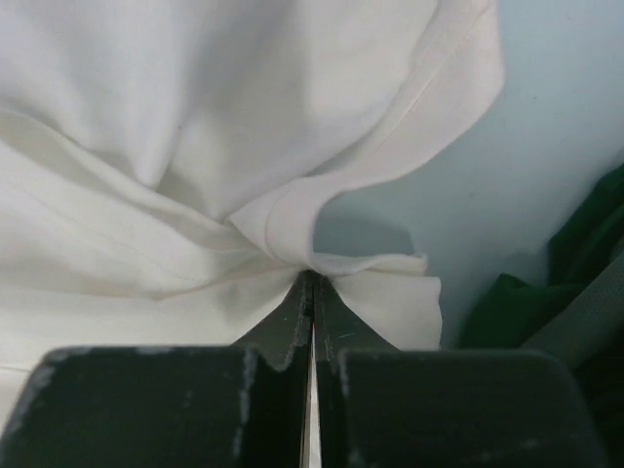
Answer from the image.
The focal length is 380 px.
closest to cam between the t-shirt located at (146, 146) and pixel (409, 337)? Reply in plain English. Between the t-shirt located at (146, 146) and pixel (409, 337), the lens is nearest to the t-shirt located at (146, 146).
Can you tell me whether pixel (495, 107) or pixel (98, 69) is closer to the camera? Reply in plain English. Weighing pixel (495, 107) against pixel (98, 69) for camera distance, the nearer is pixel (98, 69).
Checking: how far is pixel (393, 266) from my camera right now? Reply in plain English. Along the camera's viewing axis, pixel (393, 266) is 15.0 centimeters out.
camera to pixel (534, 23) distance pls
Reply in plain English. From where the picture was taken, pixel (534, 23) is about 12.8 centimeters away.
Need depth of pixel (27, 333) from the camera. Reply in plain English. Looking through the camera, pixel (27, 333) is about 14.4 centimeters away.
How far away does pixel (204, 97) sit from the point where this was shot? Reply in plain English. From the look of it, pixel (204, 97) is 12.4 centimeters from the camera.
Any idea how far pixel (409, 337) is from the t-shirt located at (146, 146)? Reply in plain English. As the crow flies, pixel (409, 337) to the t-shirt located at (146, 146) is 12.6 centimeters.
